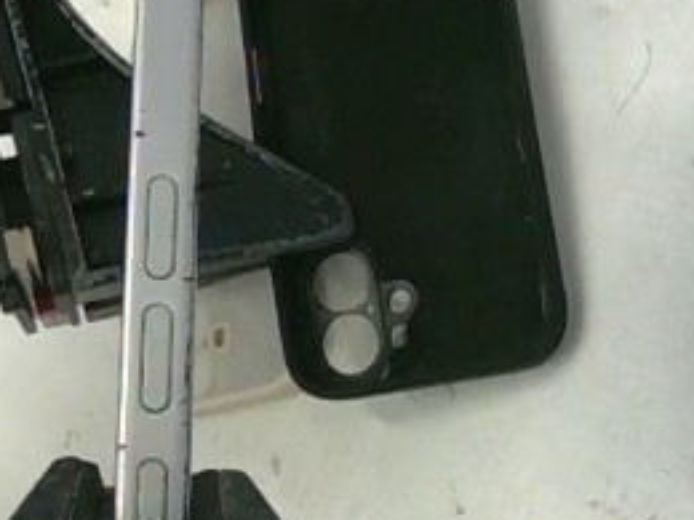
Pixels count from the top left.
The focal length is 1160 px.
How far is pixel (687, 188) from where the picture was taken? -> 0.286 m
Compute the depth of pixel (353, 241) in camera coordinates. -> 0.342 m
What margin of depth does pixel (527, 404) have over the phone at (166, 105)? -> 0.177 m
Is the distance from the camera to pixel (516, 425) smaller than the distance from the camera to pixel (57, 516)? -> nope
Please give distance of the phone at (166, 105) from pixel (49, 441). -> 0.351 m
